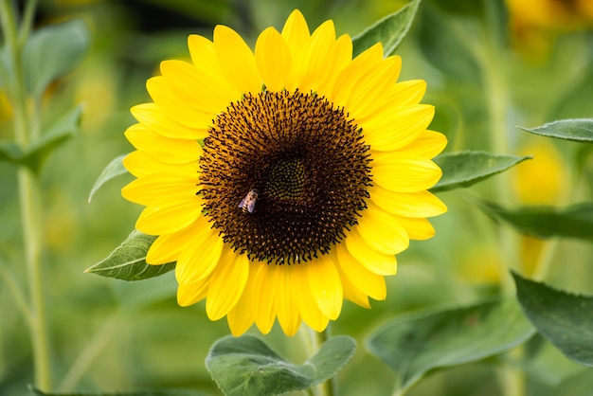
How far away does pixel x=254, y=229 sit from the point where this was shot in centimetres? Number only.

55.8

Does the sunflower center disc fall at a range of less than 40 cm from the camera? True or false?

False.

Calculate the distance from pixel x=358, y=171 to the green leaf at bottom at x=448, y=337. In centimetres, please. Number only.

11.4

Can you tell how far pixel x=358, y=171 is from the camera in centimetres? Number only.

55.2

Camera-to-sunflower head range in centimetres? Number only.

56.7

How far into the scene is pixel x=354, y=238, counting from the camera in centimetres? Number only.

55.5

